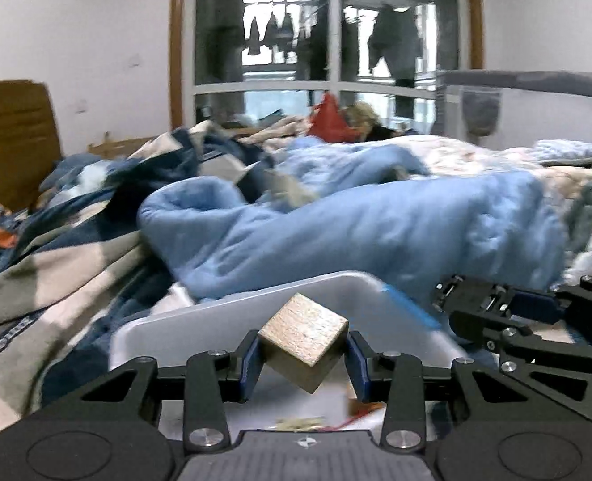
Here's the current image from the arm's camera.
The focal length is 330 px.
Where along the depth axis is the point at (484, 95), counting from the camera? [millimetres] Around 1059mm
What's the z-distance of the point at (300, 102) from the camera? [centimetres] Around 244.6cm
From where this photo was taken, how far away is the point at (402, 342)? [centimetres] Around 30.3cm
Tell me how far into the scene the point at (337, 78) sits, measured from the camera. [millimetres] Around 2226mm
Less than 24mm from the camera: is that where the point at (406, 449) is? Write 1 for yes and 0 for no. 0
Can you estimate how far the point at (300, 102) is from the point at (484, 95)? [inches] Around 64.1in
